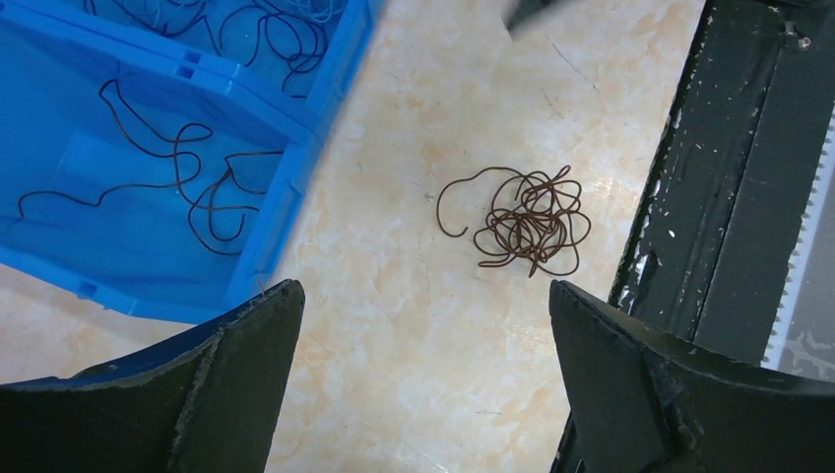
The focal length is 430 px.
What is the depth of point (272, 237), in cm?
31.2
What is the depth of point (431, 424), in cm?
33.6
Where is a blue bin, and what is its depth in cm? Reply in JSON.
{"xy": [59, 112], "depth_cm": 35.2}
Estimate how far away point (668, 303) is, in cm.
33.8
